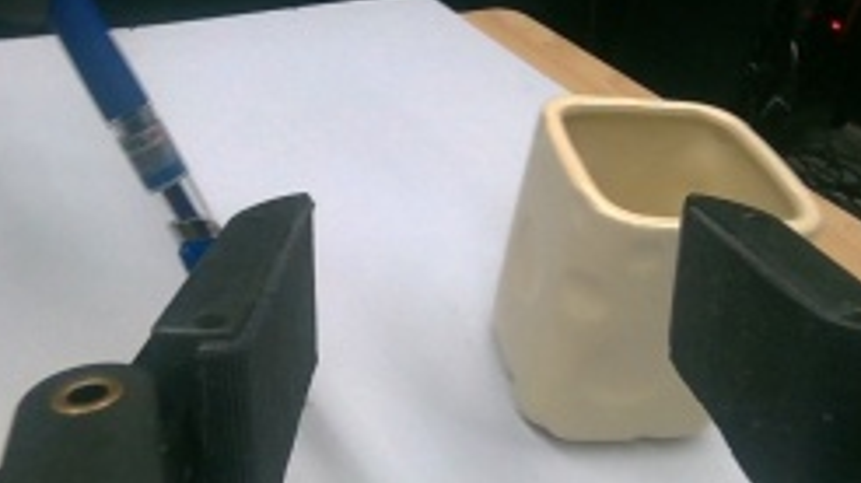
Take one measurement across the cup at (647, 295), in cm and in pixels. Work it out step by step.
Real span ≈ 12.9 cm
Edges: (616, 439), (691, 101)
Apparent span = √((691 − 616)² + (439 − 101)²) = 346 px
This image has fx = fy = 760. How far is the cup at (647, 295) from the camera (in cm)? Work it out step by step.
Depth = focal length × real span / apparent span = 760 × 12.9 / 346 = 28.3 cm
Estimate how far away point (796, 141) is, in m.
1.924
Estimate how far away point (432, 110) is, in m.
0.492
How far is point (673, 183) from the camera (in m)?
0.305
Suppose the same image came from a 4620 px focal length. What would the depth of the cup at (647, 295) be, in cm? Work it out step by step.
Depth = focal length × real span / apparent span = 4620 × 12.9 / 346 = 172.2 cm
